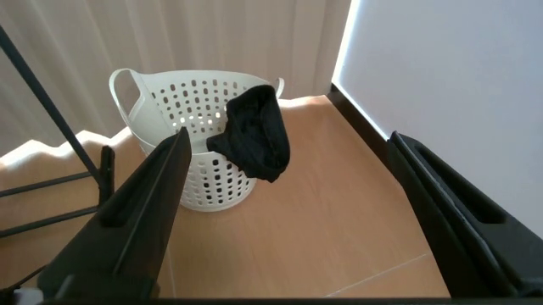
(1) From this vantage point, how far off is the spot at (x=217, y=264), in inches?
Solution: Approximately 30.7 in.
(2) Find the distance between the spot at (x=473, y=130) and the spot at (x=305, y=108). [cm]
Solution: My estimate is 72.1 cm.
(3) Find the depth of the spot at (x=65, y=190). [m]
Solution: The spot at (x=65, y=190) sits about 0.936 m away.
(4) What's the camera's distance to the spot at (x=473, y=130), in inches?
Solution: About 28.6 in.
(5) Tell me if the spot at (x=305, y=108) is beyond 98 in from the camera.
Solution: No
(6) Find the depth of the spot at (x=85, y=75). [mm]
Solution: It's 896 mm away.
